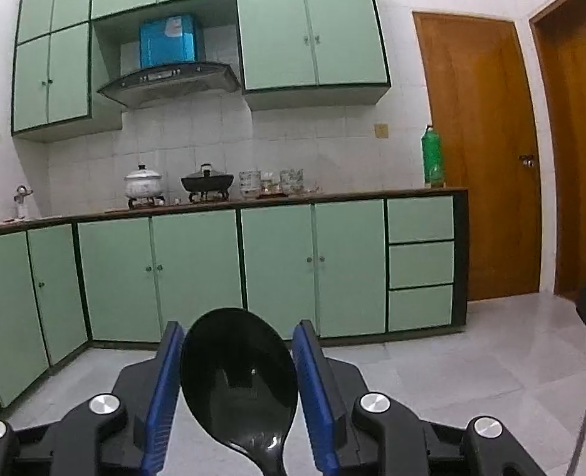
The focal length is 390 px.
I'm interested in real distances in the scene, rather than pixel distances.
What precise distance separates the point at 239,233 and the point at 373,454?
1826 mm

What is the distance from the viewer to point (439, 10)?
2.198 meters

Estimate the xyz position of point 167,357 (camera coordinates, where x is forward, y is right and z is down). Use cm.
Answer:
(10.8, -3.7, 3.7)

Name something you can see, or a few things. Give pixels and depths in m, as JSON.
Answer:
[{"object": "black plastic spoon", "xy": [239, 370], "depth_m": 0.114}]

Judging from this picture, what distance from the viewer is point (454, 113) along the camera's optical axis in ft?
7.513

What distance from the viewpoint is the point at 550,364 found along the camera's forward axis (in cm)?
140.5

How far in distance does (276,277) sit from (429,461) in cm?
184.1

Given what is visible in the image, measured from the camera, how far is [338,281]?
190.2 cm

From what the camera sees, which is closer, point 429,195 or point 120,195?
point 429,195

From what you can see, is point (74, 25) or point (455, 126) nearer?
point (74, 25)

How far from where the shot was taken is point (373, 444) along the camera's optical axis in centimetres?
7.6

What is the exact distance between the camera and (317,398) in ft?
0.303

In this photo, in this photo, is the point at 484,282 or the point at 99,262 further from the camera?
the point at 484,282

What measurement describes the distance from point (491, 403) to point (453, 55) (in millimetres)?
2122

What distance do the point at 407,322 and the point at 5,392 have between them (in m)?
1.917

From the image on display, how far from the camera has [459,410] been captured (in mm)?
1232

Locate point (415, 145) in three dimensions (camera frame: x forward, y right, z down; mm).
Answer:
(2325, 797, -579)

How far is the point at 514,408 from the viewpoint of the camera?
3.810 feet
